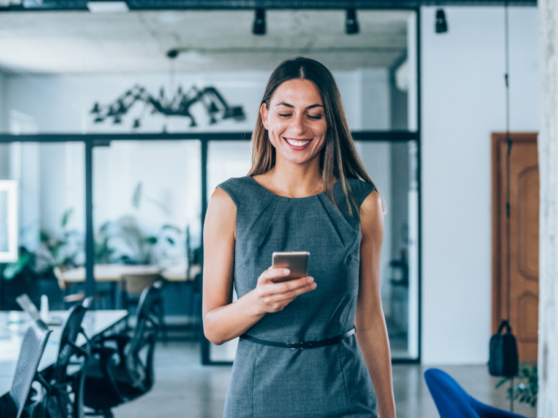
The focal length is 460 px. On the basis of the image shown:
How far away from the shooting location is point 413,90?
4.58m

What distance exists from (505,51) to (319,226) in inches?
171

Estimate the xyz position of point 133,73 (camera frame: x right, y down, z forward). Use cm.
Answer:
(-149, -139, 468)

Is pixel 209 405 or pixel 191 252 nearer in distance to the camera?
pixel 209 405

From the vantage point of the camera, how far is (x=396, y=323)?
482 centimetres

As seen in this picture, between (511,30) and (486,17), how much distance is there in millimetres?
286

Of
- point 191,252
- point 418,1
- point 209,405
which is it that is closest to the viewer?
point 209,405

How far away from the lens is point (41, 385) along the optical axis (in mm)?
1848

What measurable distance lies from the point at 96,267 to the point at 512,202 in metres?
4.42

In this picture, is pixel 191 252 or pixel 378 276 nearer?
pixel 378 276

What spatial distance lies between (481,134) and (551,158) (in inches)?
105

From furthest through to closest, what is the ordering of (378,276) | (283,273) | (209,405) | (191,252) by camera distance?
(191,252), (209,405), (378,276), (283,273)

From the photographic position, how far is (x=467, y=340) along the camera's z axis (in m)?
4.51

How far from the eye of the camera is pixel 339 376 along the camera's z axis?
1.01m

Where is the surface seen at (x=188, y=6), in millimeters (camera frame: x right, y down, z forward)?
(-896, -2004, 4508)

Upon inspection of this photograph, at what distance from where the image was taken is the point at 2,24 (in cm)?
475

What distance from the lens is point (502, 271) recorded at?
14.7ft

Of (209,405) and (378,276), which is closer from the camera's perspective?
(378,276)

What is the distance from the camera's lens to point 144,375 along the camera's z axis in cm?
264

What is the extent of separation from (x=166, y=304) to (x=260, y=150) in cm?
452

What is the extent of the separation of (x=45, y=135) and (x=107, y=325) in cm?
251

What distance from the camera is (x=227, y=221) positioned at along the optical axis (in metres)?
1.05

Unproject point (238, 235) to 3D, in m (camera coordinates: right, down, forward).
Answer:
(-0.09, 0.06, 1.04)
